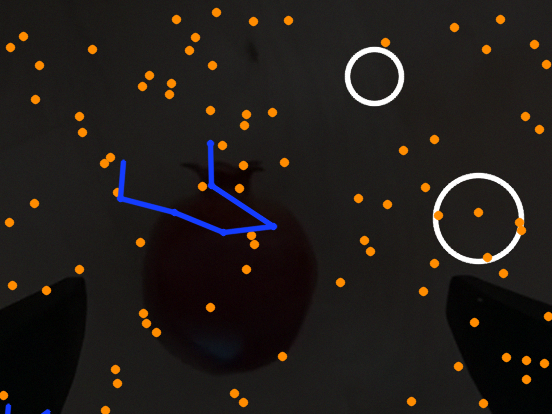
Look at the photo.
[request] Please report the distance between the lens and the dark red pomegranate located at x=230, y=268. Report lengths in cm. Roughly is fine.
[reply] 11 centimeters
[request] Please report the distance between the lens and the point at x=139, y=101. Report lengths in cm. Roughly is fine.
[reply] 15 centimeters
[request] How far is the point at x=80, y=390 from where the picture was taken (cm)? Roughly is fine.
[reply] 15 centimeters
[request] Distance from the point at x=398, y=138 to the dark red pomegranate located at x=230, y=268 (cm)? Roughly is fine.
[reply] 7 centimeters
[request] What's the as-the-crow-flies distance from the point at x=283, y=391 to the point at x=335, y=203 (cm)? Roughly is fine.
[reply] 6 centimeters
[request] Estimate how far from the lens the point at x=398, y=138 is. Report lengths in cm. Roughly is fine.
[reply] 16 centimeters
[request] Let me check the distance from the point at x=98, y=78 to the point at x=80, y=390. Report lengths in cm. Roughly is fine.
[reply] 10 centimeters
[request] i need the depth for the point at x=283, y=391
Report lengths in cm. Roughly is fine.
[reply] 16 centimeters
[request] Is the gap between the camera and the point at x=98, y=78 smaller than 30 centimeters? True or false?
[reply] true
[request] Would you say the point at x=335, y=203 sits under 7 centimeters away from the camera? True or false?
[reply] false
